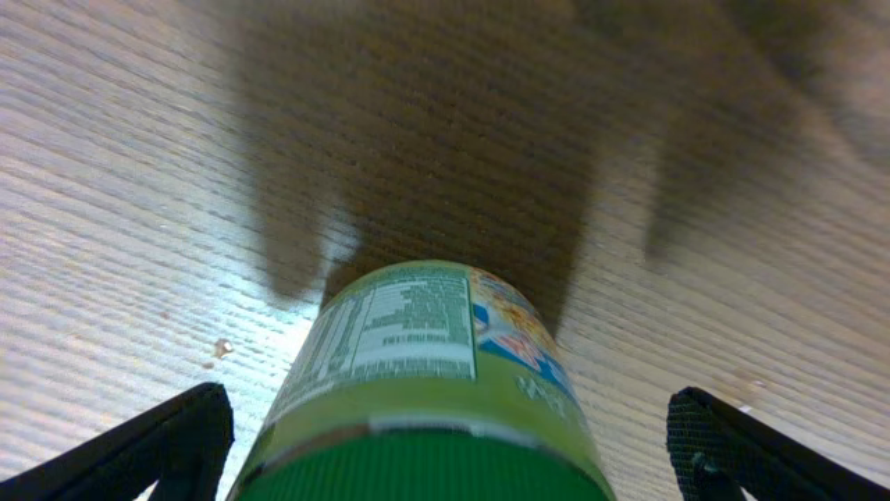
Question: How far up or down in the gripper frame must the TCP shift to be aligned with the jar at pixel column 431, row 376?
A) up: 2.5 centimeters B) down: 2.5 centimeters
Answer: A

